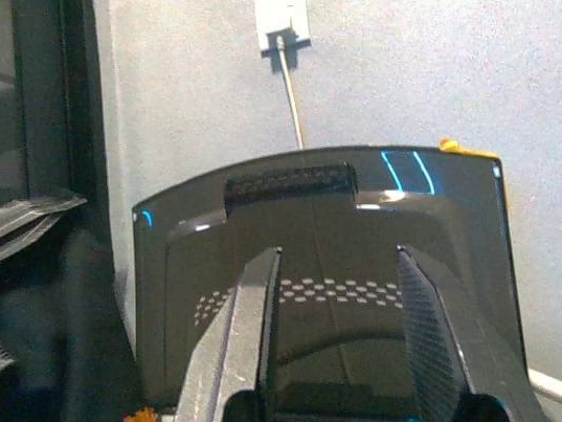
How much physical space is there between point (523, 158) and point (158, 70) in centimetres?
57.3

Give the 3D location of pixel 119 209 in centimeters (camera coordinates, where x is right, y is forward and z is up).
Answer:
(-26.3, 70.1, 0.2)

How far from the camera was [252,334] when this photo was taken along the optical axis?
78 millimetres

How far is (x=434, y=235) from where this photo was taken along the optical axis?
0.423m

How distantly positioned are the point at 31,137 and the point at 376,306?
0.559 metres

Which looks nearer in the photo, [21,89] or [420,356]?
[420,356]

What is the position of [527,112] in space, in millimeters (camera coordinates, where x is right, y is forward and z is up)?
(325, 544, 130)

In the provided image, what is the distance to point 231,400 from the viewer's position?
6.8cm

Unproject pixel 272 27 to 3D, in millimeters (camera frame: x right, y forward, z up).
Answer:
(-12, 635, 276)

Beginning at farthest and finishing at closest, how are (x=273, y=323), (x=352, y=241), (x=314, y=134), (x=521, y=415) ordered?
(x=314, y=134) → (x=352, y=241) → (x=273, y=323) → (x=521, y=415)

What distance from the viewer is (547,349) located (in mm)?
526

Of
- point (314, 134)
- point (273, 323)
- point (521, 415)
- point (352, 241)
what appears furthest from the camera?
point (314, 134)

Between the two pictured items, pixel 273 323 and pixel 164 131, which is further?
pixel 164 131

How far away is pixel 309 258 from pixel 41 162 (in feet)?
1.465

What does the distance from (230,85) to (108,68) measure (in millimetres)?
240

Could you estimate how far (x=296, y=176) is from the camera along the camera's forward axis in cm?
48.5

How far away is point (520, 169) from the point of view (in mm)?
552

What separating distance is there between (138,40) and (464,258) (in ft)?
2.063

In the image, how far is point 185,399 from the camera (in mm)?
72

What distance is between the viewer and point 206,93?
67.3cm

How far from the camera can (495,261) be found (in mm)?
395

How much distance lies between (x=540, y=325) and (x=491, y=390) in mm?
568

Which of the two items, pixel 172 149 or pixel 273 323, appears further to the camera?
pixel 172 149
